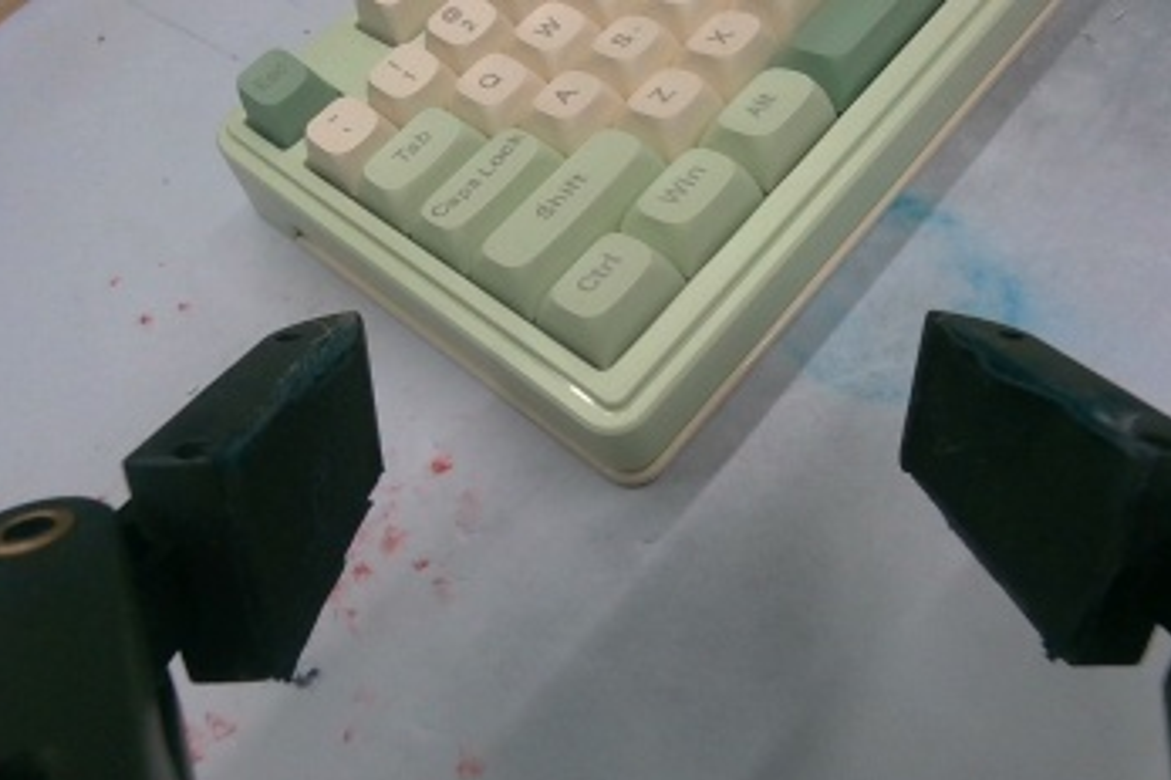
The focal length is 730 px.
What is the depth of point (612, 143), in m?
0.142
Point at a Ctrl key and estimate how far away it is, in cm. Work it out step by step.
Location: (612, 295)
Endpoints: (568, 343), (650, 249)
Apparent span = sqrt((650 - 568)^2 + (343 - 249)^2) = 125 px
Actual span ≈ 2.2 cm
Depth = focal length * actual span / apparent span = 730 * 2.2 / 125 = 12.8 cm
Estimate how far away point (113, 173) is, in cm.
24.0
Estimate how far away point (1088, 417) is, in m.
0.072
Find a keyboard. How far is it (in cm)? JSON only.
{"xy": [585, 177], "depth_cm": 14.0}
